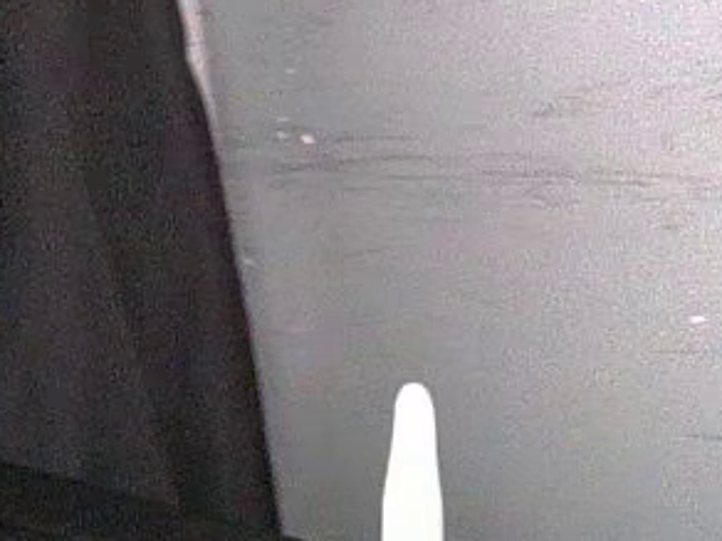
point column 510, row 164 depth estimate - 0.73 metres.
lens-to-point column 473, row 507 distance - 0.84 metres.
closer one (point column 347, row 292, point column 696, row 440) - Point column 696, row 440.
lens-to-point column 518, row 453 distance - 0.80 metres.
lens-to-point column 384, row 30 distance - 0.76 metres.
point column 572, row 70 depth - 0.69 metres.
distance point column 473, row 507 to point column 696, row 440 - 0.21 metres.
